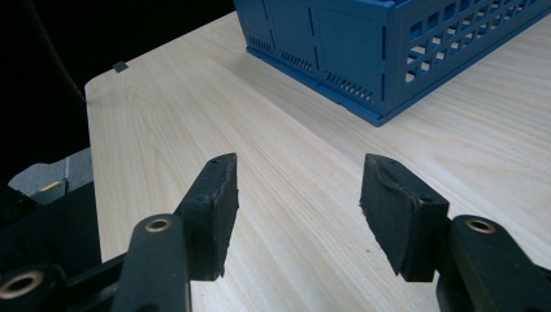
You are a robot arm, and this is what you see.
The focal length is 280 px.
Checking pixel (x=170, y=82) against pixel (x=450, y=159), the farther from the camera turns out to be pixel (x=170, y=82).
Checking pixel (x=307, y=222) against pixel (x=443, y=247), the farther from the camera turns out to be pixel (x=307, y=222).
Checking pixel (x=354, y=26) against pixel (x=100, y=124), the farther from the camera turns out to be pixel (x=100, y=124).
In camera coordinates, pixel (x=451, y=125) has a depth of 21.8 cm.
